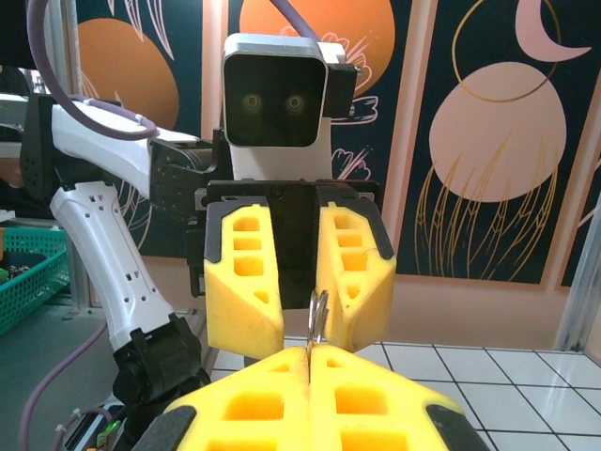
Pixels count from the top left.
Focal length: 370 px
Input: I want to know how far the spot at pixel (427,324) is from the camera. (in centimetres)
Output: 76.9
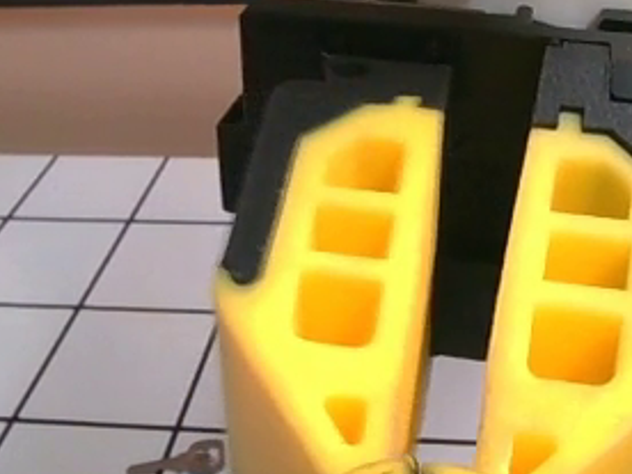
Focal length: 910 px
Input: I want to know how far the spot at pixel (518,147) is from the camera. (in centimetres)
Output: 15.2
